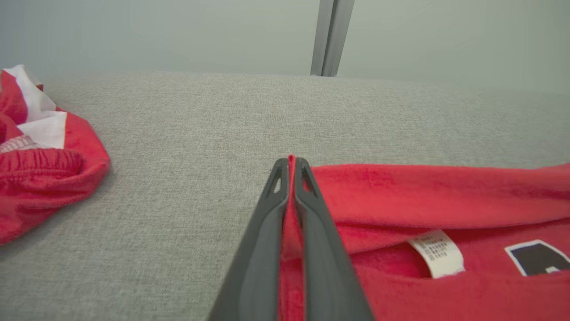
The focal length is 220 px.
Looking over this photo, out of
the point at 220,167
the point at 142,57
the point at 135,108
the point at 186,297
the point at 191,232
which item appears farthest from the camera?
the point at 142,57

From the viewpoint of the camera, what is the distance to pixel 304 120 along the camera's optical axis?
212mm

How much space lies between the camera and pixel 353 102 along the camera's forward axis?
0.247 m

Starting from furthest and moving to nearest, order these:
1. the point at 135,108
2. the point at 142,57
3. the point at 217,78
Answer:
the point at 142,57, the point at 217,78, the point at 135,108

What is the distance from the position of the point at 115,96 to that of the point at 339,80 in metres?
0.270

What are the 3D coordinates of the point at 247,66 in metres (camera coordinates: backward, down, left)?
(-0.565, -0.227, 0.099)

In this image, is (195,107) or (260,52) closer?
(195,107)

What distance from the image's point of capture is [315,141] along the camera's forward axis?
0.190 metres

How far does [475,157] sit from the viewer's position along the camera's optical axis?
7.40 inches

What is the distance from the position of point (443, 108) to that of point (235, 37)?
0.461 m

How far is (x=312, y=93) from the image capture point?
25.7cm

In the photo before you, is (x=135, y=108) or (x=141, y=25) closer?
(x=135, y=108)

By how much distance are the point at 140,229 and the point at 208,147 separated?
75 millimetres

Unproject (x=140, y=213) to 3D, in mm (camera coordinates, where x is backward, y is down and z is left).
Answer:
(-133, 38, 90)

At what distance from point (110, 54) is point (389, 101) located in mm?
630

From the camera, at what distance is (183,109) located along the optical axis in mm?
214

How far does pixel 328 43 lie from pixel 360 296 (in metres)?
0.601

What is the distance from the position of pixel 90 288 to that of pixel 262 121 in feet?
0.535

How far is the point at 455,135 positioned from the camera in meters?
0.209

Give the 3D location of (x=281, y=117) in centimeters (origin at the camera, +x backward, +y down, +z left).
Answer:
(-21.4, -3.6, 0.4)

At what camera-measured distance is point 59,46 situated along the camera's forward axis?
481mm

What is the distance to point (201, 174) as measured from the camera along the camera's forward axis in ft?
0.513

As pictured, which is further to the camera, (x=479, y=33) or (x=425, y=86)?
(x=479, y=33)
